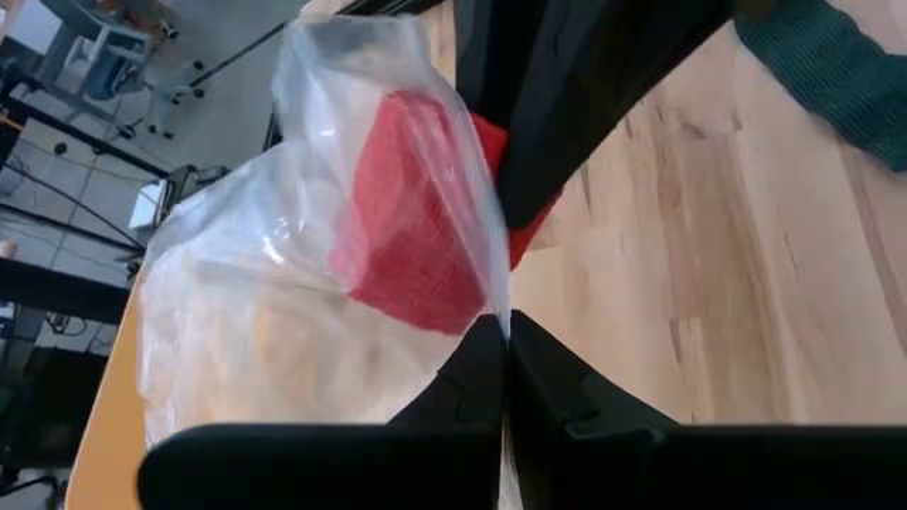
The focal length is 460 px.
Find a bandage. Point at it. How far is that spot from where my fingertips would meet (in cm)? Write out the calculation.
Where the fingertips would meet: pixel (499, 339), depth ≈ 11.0 cm
Bandage: pixel (838, 71), depth ≈ 28.5 cm
Forward = object depth - fingertip depth = 28.5 - 11.0 = 17.5 cm
Right of the fingertips ≈ 22.9 cm
Down from the fingertips ≈ -13.7 cm
Straight-line distance = sqrt(forward^2 + right^2 + down^2) = sqrt(17.5^2 + 22.9^2 + (-13.7)^2) = 31.9 cm
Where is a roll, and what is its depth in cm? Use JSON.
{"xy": [418, 213], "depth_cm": 10.8}
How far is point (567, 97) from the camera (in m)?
0.098
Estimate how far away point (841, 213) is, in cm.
26.1
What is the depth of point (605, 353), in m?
0.306
